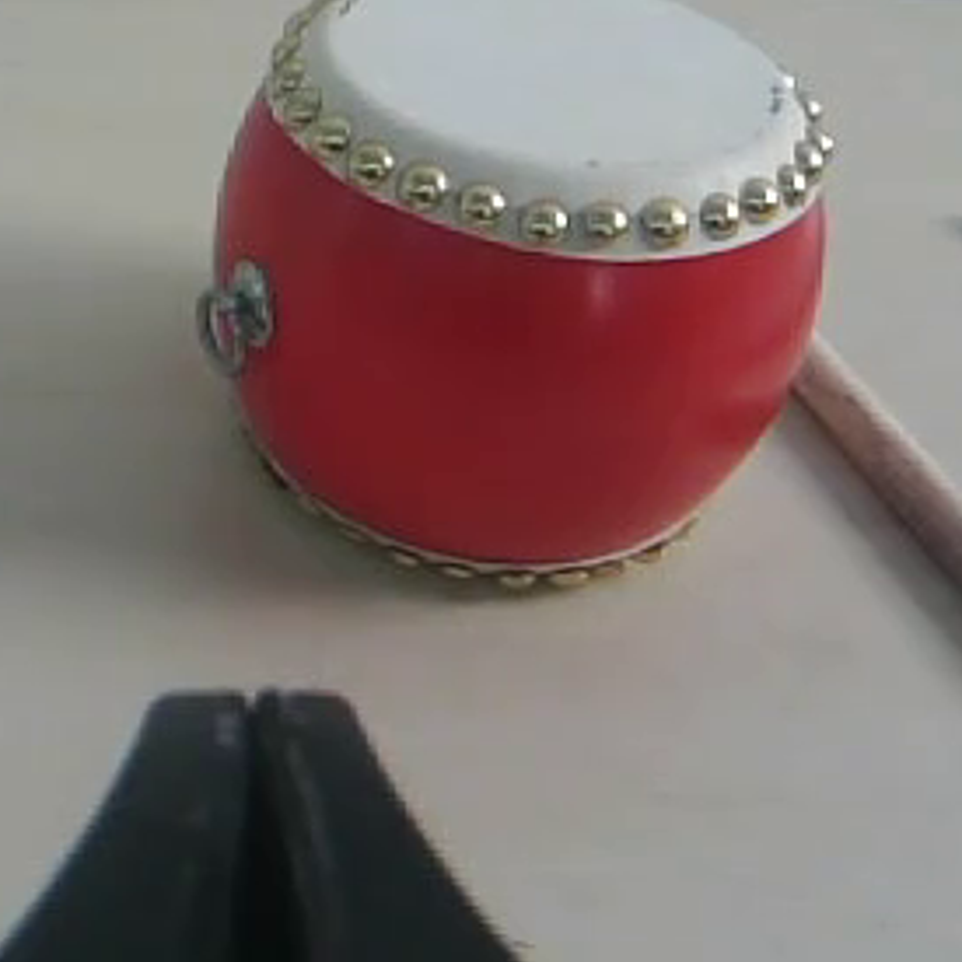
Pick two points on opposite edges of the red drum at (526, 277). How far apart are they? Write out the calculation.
Real span ≈ 13.3 cm
Opposite edges: (219, 220), (810, 331)
Span in the image = √((810 - 219)² + (331 - 220)²) = 601 px
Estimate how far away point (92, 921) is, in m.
0.085
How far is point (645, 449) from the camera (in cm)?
36.4
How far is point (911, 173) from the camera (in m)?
0.600
